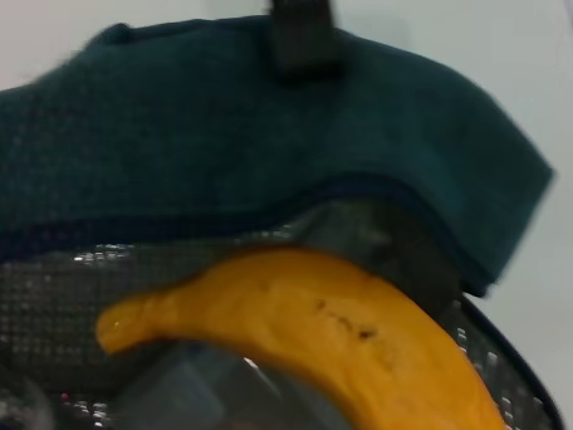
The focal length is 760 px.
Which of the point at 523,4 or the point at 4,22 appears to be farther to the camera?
the point at 523,4

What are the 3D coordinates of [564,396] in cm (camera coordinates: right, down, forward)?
(16.3, 10.6, 43.8)

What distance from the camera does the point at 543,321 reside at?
18.15 inches

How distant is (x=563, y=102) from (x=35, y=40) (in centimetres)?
36.8

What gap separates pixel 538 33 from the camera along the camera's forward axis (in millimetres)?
601

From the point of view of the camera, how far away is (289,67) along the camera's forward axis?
0.660ft

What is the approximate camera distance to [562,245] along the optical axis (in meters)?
0.496

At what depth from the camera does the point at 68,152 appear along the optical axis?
0.598 feet

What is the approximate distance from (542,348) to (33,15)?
0.370 metres

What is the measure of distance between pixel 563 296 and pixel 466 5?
0.838 feet

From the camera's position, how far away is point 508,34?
59.4 cm

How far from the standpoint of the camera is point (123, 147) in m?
0.185

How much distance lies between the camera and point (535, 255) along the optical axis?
485 millimetres

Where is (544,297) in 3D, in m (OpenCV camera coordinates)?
(0.162, 0.052, 0.471)

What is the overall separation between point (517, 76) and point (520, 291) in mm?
187

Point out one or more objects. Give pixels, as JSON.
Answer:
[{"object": "banana", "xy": [361, 358]}, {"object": "clear lunch box", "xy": [211, 421]}]

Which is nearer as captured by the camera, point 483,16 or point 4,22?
point 4,22
